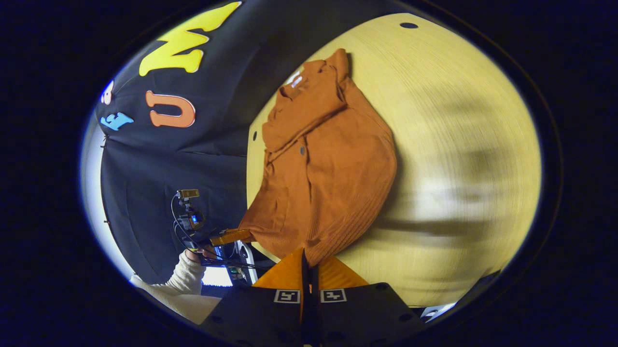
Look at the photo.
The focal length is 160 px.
Between the garment located at (333, 164) and the lit screen located at (217, 276), the nearer to the camera turns out to be the garment.
The Euclidean distance from the lit screen located at (217, 276) to the spot at (410, 265) measures 1.45 m.
In the real scene, the spot at (195, 89) and the spot at (249, 78) are separated by 0.22 m, point to point.
By my estimate, the spot at (414, 193) is 0.17 m from the camera.
The distance separating the garment located at (333, 164) and the spot at (307, 130) is roughly 0.12 m.
